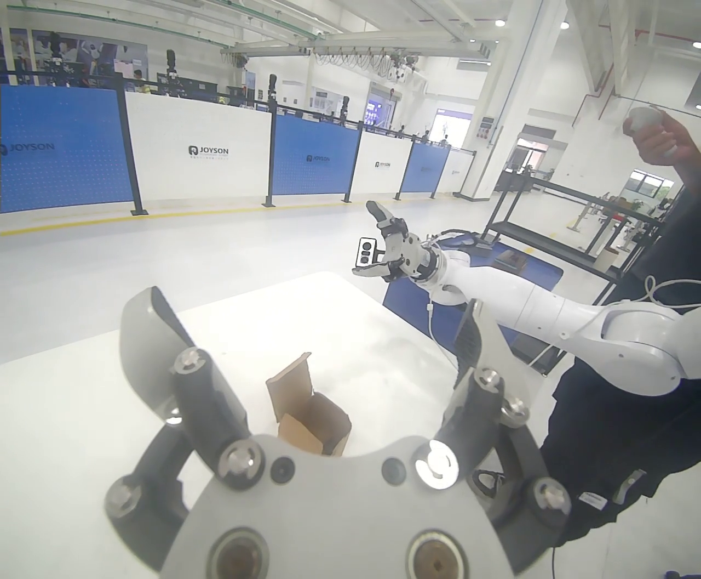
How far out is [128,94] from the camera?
2.186 m

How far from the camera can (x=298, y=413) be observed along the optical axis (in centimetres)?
41.4

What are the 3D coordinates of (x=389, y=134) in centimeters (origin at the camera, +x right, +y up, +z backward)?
(82.7, 260.5, -435.3)

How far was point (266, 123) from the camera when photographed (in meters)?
3.035

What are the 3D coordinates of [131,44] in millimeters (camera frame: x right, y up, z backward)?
(-3320, 3869, -3709)

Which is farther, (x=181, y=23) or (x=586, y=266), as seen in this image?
(x=181, y=23)

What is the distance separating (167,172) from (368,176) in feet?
9.560

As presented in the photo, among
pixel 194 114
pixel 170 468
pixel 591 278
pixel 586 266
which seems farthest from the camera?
pixel 591 278

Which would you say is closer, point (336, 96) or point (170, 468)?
point (170, 468)

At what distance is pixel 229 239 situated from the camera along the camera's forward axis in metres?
2.589

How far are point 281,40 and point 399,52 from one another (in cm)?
250.4

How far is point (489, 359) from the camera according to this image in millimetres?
91

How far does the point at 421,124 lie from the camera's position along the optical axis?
250.50 inches

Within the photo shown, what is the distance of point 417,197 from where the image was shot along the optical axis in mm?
5448

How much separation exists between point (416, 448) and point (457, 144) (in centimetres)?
746.2

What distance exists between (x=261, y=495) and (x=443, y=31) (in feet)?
22.980

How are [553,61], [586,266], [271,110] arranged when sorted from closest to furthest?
[586,266] → [271,110] → [553,61]

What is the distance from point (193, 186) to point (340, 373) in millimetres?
3194

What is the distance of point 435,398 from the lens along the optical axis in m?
0.570

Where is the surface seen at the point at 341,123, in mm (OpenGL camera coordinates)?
(12, 2388, -3709)

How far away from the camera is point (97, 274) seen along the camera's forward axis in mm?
1801

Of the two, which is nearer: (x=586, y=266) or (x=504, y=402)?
(x=504, y=402)

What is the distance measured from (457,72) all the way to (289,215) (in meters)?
5.517
